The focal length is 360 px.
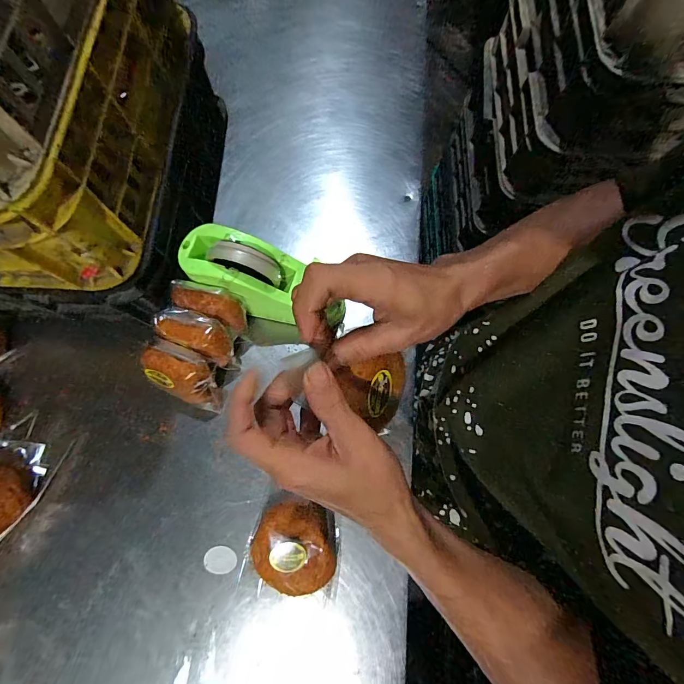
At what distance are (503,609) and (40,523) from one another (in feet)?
1.73

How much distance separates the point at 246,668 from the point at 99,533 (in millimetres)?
236

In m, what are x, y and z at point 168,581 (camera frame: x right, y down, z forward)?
(-0.206, 0.285, 0.431)

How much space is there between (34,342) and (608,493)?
654 millimetres

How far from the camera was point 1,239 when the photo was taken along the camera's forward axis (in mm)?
288

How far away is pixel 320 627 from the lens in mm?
420

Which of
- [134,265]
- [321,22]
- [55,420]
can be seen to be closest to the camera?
[134,265]

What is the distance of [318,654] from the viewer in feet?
1.35

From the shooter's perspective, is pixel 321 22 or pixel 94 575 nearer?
pixel 94 575

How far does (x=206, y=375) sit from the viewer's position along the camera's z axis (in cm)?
43.6

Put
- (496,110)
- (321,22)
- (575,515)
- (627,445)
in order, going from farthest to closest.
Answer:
(496,110)
(321,22)
(575,515)
(627,445)

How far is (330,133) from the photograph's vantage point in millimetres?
596

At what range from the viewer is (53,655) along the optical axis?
1.352ft

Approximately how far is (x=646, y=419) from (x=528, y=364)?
11.0 cm

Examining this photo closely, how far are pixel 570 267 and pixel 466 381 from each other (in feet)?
0.45

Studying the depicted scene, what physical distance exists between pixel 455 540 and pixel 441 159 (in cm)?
106.5

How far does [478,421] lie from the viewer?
342 millimetres

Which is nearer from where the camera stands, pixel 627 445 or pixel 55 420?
pixel 627 445

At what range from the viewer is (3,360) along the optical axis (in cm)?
49.2

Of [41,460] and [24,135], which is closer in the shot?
[24,135]

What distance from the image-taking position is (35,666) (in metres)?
0.41

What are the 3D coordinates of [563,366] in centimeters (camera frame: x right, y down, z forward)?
(16.4, 1.8, 26.9)

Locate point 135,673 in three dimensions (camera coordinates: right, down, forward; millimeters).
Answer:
(-231, 369, 404)
